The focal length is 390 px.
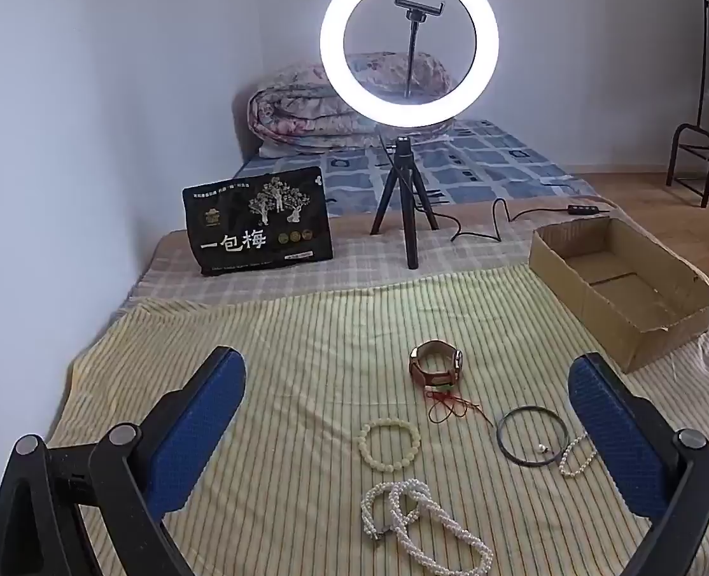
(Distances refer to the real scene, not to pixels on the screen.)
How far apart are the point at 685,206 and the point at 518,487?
187.0 cm

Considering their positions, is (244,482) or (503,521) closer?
(503,521)

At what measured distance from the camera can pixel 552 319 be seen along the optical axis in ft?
1.49

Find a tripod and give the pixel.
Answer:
[410, 44]

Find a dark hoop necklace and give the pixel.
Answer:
[531, 436]

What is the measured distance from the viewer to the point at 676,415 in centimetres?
29.2

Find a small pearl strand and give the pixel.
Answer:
[577, 456]

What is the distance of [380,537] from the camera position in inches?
10.70

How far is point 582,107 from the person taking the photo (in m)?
1.61

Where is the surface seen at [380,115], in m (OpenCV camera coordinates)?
(0.035, -0.252, 0.537)

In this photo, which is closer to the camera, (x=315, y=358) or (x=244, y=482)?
(x=244, y=482)

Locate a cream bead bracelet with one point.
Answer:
[391, 445]

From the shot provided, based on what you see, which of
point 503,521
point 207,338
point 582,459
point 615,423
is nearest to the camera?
point 615,423

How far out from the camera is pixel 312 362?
0.45 m

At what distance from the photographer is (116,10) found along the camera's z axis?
46.7 cm

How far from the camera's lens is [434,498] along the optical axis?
294 mm

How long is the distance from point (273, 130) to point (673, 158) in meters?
2.00

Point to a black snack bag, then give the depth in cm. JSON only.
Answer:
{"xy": [259, 222], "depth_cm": 61.2}

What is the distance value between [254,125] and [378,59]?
1.541 feet

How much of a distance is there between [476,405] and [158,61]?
2.809ft

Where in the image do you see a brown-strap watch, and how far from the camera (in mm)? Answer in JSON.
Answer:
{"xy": [435, 363], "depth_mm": 425}

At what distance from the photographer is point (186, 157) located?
2.795 feet

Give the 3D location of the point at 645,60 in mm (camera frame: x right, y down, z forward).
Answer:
(1538, -1191, 1395)
